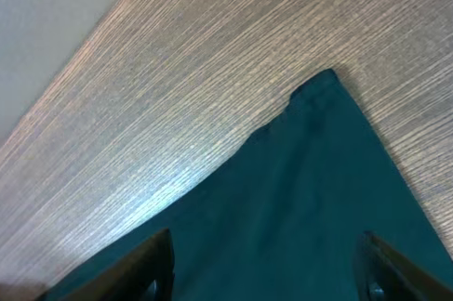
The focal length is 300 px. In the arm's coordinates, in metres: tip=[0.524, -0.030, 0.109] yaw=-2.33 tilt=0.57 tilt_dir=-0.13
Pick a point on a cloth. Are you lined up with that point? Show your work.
Cloth: pixel (267, 225)
Going straight down, the gripper lands at: (330, 188)
Gap right in the picture ~ -0.046 m
Gap up in the picture ~ -0.030 m
Picture right, in the arm's axes = (cos(yaw), sin(yaw)) = (cos(-2.33), sin(-2.33)) = (-0.688, -0.725)
Picture up, in the arm's axes = (-sin(yaw), cos(yaw)) = (0.725, -0.688)
Move = gap right * picture right + gap up * picture up = -0.046 * (-0.688, -0.725) + (-0.030) * (0.725, -0.688) = (0.010, 0.054) m
Goal = tip + move = (0.524, -0.030) + (0.010, 0.054) = (0.534, 0.024) m
Length of the move = sqrt(0.010**2 + 0.054**2) = 0.055 m
Lined up (within 0.02 m)? 0.055 >= 0.02, so no
